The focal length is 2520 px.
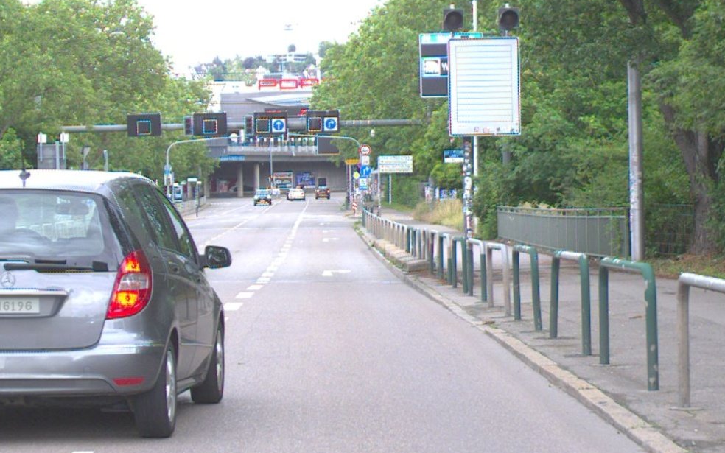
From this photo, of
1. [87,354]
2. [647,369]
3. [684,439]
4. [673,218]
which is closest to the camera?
[87,354]

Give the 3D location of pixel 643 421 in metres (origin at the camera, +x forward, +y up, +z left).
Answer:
(15.60, -1.20, -1.73)

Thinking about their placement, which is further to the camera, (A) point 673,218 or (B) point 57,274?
(A) point 673,218

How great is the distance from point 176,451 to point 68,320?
105 centimetres

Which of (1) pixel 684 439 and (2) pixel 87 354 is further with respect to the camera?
(1) pixel 684 439

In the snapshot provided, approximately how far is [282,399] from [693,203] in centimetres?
3564

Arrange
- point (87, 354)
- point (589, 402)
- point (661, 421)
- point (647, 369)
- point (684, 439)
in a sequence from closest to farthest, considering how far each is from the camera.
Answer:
point (87, 354)
point (684, 439)
point (661, 421)
point (589, 402)
point (647, 369)

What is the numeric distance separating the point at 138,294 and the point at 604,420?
151 inches

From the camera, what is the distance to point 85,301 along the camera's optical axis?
44.4 ft

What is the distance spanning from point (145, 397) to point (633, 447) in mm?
2863

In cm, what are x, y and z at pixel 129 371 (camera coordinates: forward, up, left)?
(1347, -77, 124)

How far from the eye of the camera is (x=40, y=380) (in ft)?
44.0

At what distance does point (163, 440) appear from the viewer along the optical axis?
13.8 m

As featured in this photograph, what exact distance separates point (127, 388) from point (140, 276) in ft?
2.07

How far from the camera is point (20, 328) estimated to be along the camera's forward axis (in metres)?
13.5

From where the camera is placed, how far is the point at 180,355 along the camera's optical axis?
14256mm

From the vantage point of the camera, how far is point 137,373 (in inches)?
535

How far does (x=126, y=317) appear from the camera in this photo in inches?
529

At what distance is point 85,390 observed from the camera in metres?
13.4

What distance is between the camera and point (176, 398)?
14201 mm

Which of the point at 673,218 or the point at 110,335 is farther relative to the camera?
the point at 673,218

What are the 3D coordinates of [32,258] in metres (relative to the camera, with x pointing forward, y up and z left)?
(13.64, -0.17, 1.79)

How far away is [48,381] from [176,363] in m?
1.06
